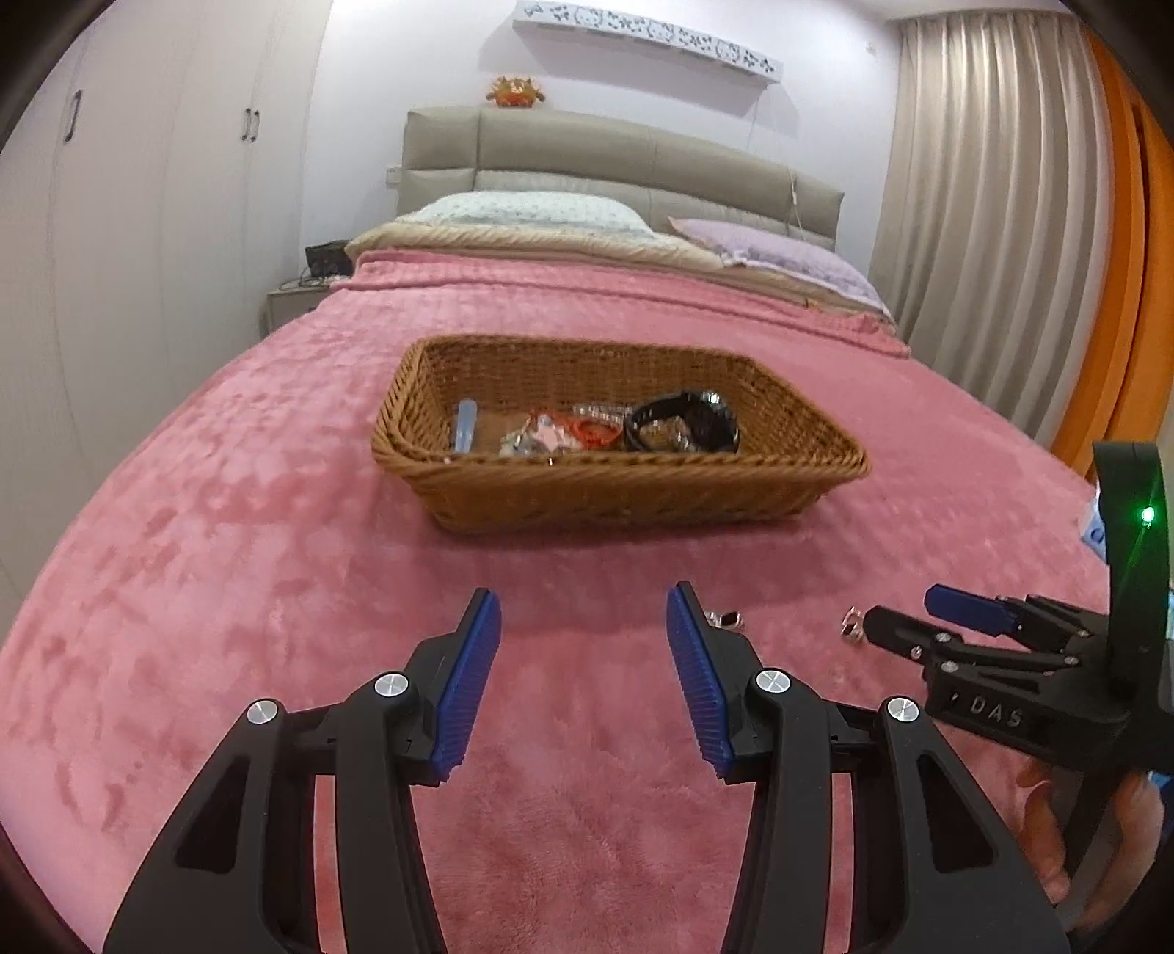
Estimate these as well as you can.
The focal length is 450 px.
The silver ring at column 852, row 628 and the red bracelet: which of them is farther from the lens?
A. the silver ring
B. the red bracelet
B
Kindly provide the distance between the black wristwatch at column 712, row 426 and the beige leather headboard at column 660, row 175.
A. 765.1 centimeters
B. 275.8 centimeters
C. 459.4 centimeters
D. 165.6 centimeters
D
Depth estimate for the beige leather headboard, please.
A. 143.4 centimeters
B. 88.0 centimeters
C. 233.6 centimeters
A
